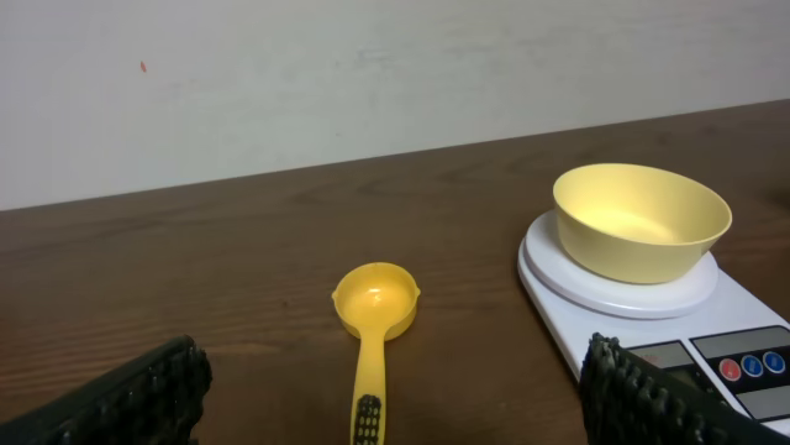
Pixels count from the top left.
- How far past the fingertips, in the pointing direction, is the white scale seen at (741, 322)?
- 14 centimetres
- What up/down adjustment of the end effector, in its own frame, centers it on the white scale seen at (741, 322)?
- down 11 centimetres
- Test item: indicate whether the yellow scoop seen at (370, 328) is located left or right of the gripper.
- left
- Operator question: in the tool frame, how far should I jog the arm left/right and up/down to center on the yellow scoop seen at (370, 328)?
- left 2 centimetres and down 13 centimetres
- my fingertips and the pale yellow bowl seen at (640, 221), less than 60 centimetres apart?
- yes
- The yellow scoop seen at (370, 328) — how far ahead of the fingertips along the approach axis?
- 16 centimetres
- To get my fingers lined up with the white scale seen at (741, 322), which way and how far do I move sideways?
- right 23 centimetres
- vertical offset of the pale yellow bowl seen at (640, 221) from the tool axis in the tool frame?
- down 8 centimetres
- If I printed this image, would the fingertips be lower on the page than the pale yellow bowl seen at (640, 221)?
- yes
